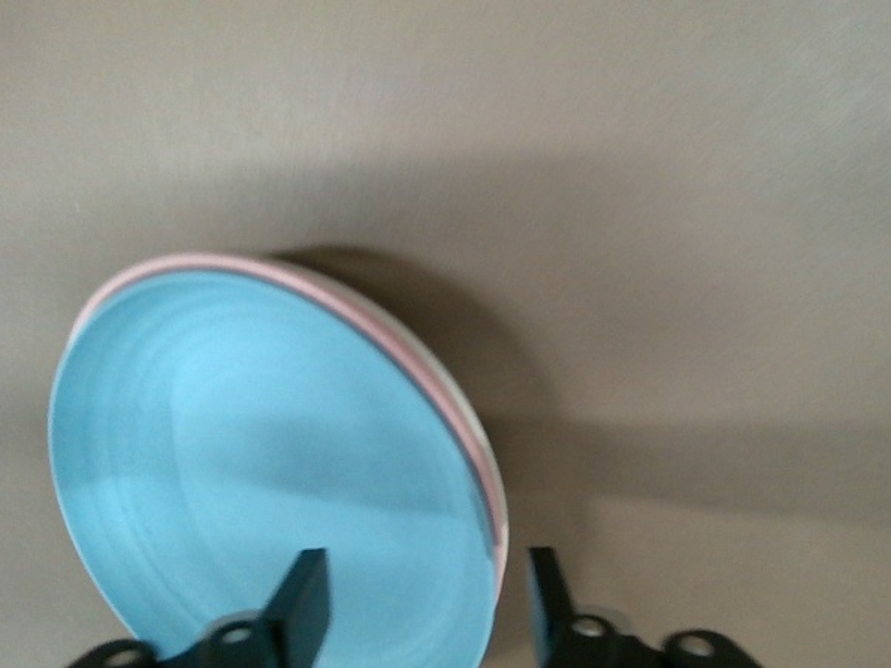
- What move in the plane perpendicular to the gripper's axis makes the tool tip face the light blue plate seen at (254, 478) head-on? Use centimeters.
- left 7.7 centimetres, up 0.2 centimetres
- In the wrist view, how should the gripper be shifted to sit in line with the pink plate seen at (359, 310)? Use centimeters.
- left 2.3 centimetres, up 7.3 centimetres
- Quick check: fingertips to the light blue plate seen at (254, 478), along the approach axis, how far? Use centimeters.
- about 7.8 centimetres
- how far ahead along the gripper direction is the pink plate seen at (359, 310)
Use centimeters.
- about 2.9 centimetres
